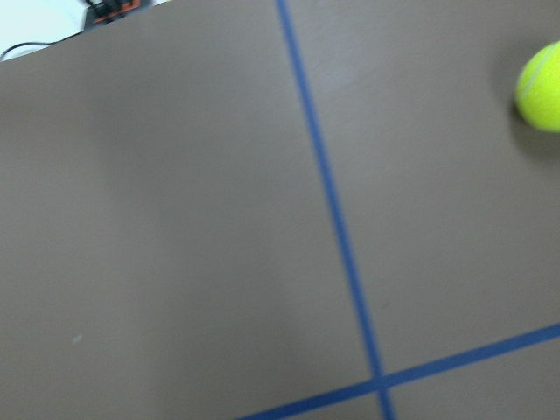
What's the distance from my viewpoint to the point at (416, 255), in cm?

35 centimetres

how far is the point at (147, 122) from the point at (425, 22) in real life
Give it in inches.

11 inches

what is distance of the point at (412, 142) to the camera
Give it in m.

0.36 metres

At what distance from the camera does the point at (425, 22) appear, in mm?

376 millimetres

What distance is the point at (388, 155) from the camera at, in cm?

36 centimetres

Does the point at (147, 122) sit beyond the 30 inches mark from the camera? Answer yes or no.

No

